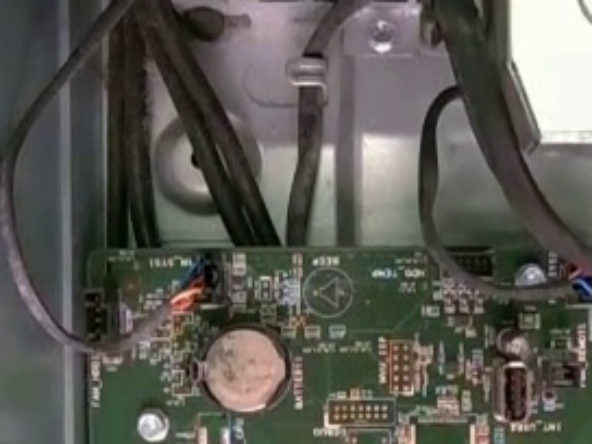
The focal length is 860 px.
The spot at pixel column 519, row 114 has a depth from the camera of 13.9 cm.
Looking through the camera, the spot at pixel column 395, row 305 is about 21.3 cm away.
Along the camera's viewing axis, the spot at pixel column 81, row 281 is 22.0 cm out.
The depth of the spot at pixel column 14, row 127 is 19.5 cm.
The straight-line distance between the spot at pixel column 312, row 316 and the spot at pixel column 395, row 305 is 2.1 cm.
Looking through the camera, the spot at pixel column 268, row 329 is about 21.5 cm away.
The distance from the camera to the spot at pixel column 290, row 201 is 23.2 cm.
In the real scene, the spot at pixel column 290, row 201 and the spot at pixel column 268, row 329 are separated by 3.7 cm, point to point.
